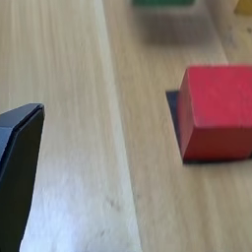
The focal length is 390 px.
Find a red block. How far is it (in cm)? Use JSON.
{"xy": [224, 111], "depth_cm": 19.4}
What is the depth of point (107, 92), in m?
0.244
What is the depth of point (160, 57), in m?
0.261
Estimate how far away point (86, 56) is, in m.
0.259
